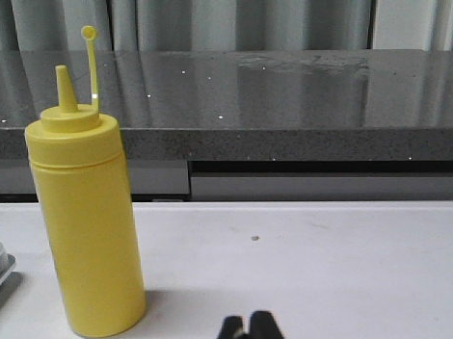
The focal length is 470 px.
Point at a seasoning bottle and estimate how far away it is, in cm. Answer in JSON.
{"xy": [88, 221], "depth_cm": 32.1}
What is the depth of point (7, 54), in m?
1.023
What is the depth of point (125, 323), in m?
0.375
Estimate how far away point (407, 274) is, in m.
0.446
